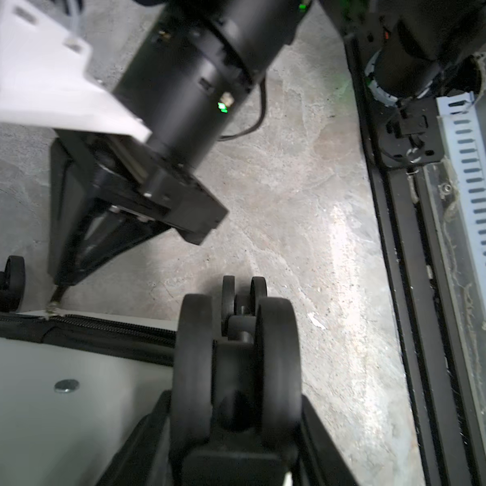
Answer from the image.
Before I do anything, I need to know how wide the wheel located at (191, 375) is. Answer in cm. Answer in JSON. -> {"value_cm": 1.1}
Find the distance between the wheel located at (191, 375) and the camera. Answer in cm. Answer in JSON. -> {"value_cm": 7.5}
